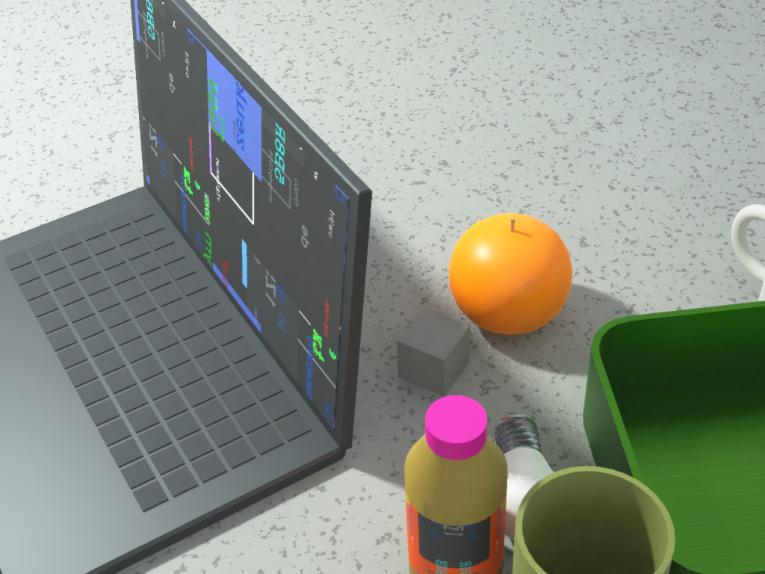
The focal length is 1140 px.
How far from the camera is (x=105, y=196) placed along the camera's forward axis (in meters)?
0.896

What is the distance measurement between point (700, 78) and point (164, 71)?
47.0 centimetres

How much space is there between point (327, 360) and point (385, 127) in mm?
332

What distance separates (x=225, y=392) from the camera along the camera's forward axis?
28.59 inches

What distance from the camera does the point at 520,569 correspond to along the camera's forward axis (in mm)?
540

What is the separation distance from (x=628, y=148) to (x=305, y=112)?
10.59 inches

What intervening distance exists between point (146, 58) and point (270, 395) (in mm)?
255

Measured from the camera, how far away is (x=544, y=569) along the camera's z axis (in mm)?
613

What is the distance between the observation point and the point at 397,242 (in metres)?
0.842

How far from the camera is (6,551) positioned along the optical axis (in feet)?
2.122

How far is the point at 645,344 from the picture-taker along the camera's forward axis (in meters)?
0.700

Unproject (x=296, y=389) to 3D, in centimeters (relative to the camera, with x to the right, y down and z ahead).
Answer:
(-5.4, 6.5, 72.5)

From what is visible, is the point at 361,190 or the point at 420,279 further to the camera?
the point at 420,279

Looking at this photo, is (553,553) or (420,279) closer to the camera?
(553,553)

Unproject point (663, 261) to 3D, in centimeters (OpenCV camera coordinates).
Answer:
(20.0, -1.8, 81.5)

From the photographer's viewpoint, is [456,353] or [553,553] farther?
[456,353]

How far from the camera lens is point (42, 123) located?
38.25 inches
